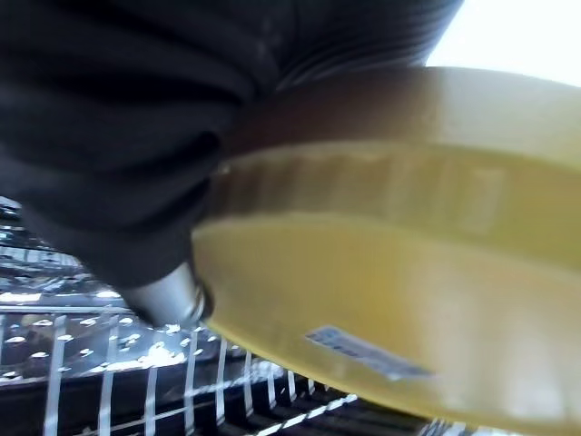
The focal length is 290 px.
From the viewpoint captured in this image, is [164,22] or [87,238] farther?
[87,238]

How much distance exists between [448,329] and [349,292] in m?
0.05

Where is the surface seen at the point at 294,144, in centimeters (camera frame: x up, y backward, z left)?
(2.0, -6.6, -0.4)

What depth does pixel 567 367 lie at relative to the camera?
0.12 m

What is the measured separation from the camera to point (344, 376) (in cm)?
18.3

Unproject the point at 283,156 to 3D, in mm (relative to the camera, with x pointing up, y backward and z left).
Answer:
(18, -68, -2)

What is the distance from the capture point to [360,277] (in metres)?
0.11

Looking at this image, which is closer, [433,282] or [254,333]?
[433,282]

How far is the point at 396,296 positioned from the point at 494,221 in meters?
0.07

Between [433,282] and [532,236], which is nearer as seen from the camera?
[532,236]

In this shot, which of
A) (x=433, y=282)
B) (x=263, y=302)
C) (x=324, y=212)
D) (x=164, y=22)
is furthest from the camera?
(x=263, y=302)

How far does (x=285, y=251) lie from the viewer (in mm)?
105

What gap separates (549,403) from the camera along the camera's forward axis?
145mm

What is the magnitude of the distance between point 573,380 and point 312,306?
12.2 cm

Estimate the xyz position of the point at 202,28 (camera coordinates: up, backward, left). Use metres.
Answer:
(0.032, -0.045, 0.012)

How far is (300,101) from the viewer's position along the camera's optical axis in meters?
0.07

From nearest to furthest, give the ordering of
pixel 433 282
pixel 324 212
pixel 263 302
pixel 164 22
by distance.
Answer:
pixel 164 22, pixel 324 212, pixel 433 282, pixel 263 302

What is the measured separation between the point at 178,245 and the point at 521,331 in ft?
0.43

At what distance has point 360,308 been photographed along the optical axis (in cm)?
12.7

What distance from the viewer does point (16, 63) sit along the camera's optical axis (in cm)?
3.8

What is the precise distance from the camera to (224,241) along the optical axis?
0.10 m

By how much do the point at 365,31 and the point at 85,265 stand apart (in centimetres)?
8.7

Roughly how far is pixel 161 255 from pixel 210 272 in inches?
2.13
